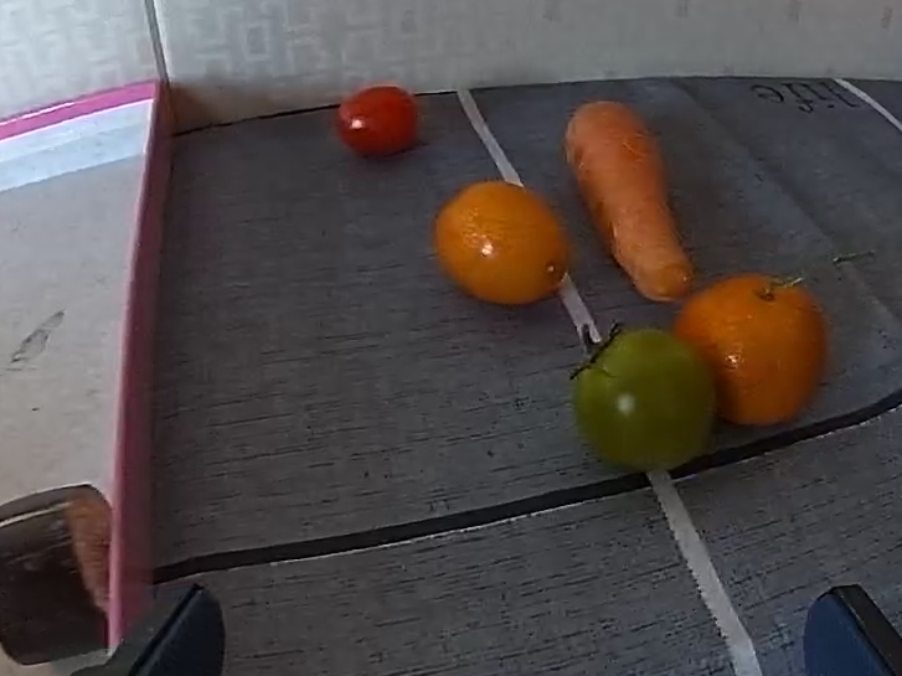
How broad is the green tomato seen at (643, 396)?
Around 33 mm across.
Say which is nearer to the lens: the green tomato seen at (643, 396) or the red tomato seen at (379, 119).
the green tomato
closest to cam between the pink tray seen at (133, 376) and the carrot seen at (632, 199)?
Looks like the pink tray.
